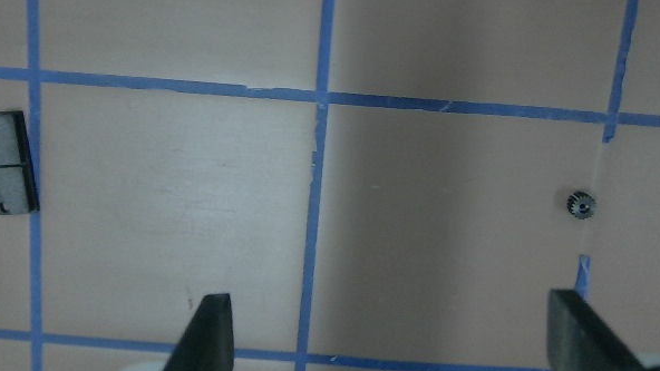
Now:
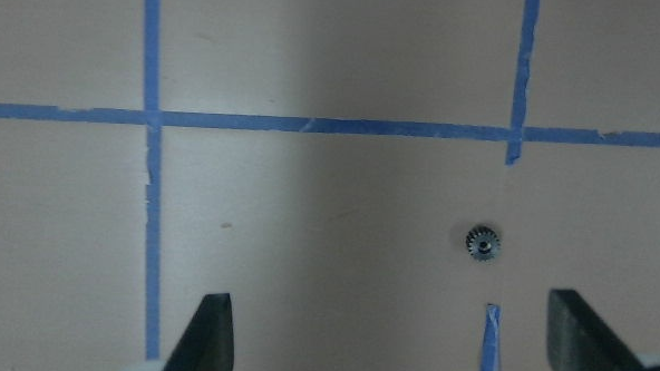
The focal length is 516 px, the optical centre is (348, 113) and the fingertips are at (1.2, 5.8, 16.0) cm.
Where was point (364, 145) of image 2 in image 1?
[490, 123]
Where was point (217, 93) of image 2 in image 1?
[376, 78]
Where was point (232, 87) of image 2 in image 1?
[388, 74]
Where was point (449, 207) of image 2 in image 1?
[555, 176]
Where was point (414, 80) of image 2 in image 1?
[534, 73]
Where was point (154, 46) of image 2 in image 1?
[328, 40]
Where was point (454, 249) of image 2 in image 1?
[557, 209]
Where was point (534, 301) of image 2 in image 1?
[619, 254]
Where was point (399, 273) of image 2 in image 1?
[512, 227]
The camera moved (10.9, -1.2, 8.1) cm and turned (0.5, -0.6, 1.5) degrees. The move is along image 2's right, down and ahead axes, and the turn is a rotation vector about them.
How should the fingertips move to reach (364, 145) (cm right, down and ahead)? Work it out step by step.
In image 1: (490, 123)
Lens distortion: small
With the camera's turn undone = (490, 123) rotated by (-0.5, 0.6, -1.5) degrees = (496, 124)
Parallax in x = 496 - 364 = 132 px
Pixels from centre = 496 - 348 = 148 px
Depth = (focal length * move right - pixels from centre * move ahead) / parallax = (516 * 10.9 - 148 * 8.1) / 132 = (5624.4 - 1198.8) / 132 = 4425.6 / 132 = 33.5 cm
Right of the camera = (x - centre x) * depth / focal length = (364 - 348) * 33.5 / 516 = 1.0 cm
Down from the camera = (y - centre y) * depth / focal length = (145 - 113) * 33.5 / 516 = 2.1 cm
From the fingertips = (right, down, depth) - fingertips = (1.0, 2.1, 33.5) - (1.2, 5.8, 16.0) = (-0.2, -3.7, 17.5) cm
Between the fingers? no
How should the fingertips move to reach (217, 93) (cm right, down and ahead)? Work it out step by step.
In image 1: (376, 78)
Lens distortion: small
With the camera's turn undone = (376, 78) rotated by (-0.5, 0.6, -1.5) degrees = (381, 82)
Parallax in x = 381 - 217 = 164 px
Pixels from centre = 381 - 348 = 33 px
Depth = (focal length * move right - pixels from centre * move ahead) / parallax = (516 * 10.9 - 33 * 8.1) / 164 = (5624.4 - 267.3) / 164 = 5357.1 / 164 = 32.7 cm
Right of the camera = (x - centre x) * depth / focal length = (217 - 348) * 32.7 / 516 = -8.3 cm
Down from the camera = (y - centre y) * depth / focal length = (93 - 113) * 32.7 / 516 = -1.3 cm
From the fingertips = (right, down, depth) - fingertips = (-8.3, -1.3, 32.7) - (1.2, 5.8, 16.0) = (-9.5, -7.1, 16.7) cm
Between the fingers? no
